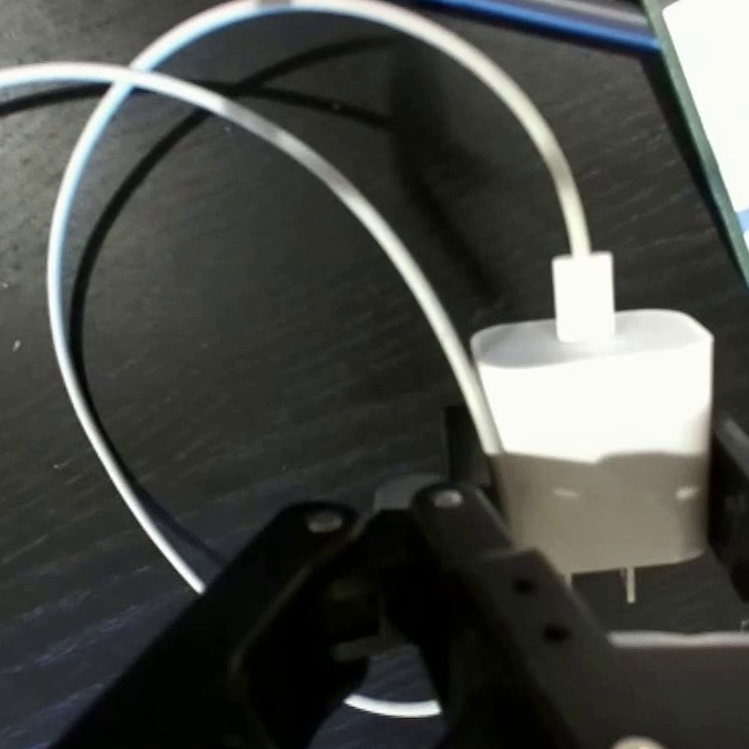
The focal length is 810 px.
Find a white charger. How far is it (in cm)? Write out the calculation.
Pixel: (595, 375)
Edge pixels: (585, 572), (595, 253)
Apparent span = √((595 - 585)² + (572 - 253)²) = 319 px
Actual span ≈ 6.2 cm
Distance from the camera = focal length × actual span / apparent span = 810 × 6.2 / 319 = 15.7 cm
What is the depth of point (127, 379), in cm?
21.7
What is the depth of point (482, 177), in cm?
20.4
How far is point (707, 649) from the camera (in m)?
0.096
